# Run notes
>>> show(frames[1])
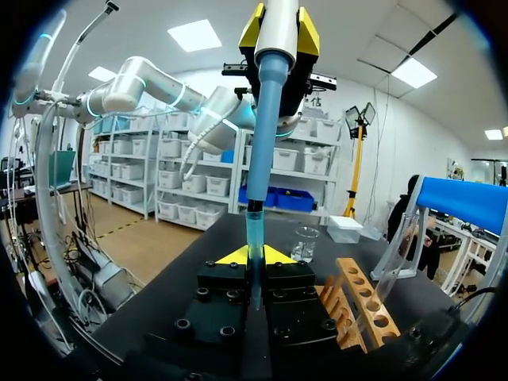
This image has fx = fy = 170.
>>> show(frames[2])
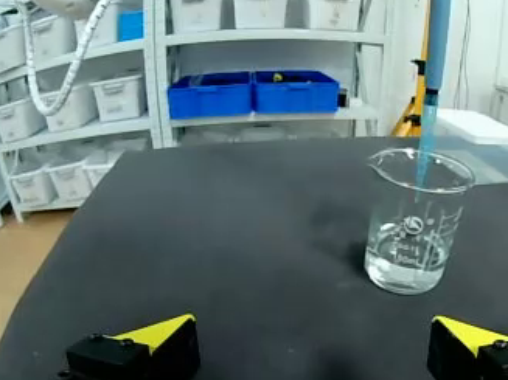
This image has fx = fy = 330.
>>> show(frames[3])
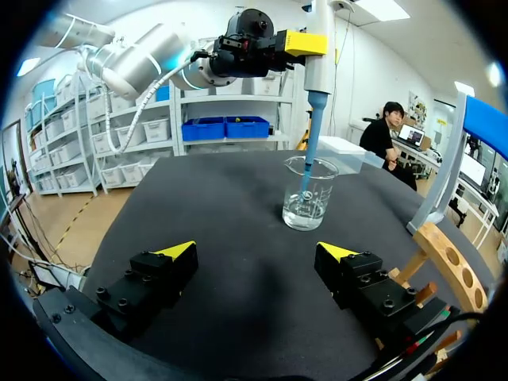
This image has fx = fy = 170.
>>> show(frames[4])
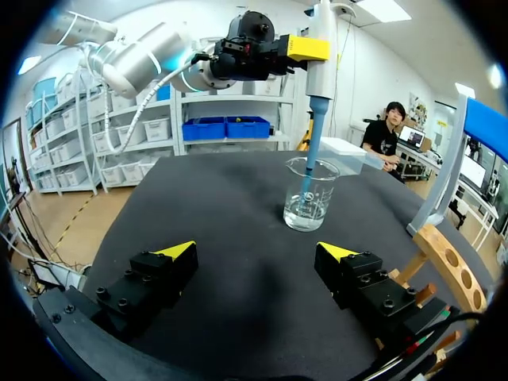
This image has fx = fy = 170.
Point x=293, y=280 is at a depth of 0.15 metres.
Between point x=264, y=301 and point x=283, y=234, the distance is 0.10 metres.
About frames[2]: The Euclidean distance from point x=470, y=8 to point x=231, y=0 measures 1.75 metres.
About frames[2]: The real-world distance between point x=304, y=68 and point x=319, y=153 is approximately 1.79 metres.
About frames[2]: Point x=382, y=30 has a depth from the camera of 1.48 metres.
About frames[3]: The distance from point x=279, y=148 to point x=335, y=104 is 1.14 metres.
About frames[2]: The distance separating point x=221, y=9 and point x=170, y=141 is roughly 0.72 metres.
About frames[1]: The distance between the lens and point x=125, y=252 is 1.22 metres.
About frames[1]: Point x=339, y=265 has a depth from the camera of 0.24 metres.
